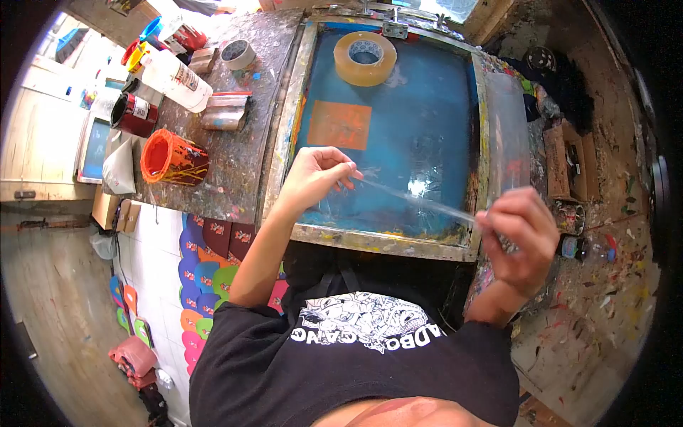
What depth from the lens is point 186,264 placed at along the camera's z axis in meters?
1.079

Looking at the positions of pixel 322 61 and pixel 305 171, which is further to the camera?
pixel 322 61

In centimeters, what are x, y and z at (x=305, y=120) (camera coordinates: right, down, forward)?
(-5.9, -19.5, 43.5)

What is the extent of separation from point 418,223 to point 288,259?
30.2cm

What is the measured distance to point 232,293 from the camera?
344 mm

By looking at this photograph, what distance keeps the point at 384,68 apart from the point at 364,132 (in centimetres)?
15.5

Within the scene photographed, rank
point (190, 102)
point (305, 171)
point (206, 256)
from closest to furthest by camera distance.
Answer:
point (305, 171) → point (190, 102) → point (206, 256)

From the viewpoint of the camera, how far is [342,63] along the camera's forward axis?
391 mm

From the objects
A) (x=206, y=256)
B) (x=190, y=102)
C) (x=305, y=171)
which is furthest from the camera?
(x=206, y=256)

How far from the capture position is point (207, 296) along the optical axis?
107.5cm

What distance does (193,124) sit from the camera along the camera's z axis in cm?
45.1

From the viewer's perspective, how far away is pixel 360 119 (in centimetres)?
42.9

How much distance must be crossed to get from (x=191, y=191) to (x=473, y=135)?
27.00 inches

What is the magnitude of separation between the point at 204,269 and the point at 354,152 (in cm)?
110.8

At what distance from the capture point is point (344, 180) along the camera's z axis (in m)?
0.354

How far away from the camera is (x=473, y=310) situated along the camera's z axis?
328mm

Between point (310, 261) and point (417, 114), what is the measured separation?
0.404m

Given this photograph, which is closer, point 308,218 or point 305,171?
point 305,171

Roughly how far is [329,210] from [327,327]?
0.228 metres

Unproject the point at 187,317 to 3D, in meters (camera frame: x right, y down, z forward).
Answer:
(-0.976, 0.704, 1.089)

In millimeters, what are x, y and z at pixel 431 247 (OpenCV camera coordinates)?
(192, 70, 396)

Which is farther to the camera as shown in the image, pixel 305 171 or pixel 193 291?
pixel 193 291

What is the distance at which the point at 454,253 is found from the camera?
1.282ft
